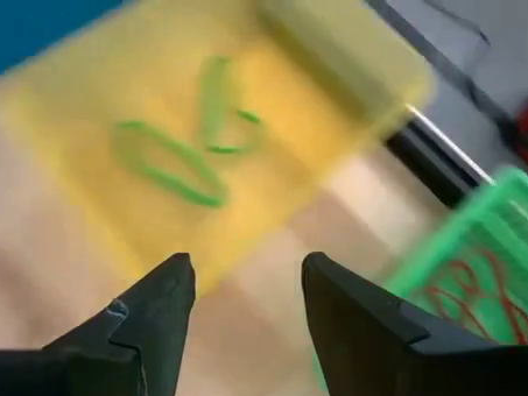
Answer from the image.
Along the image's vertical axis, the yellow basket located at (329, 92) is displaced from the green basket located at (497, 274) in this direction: up.
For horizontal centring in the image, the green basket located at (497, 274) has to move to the left.
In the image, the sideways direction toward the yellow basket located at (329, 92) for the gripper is right.
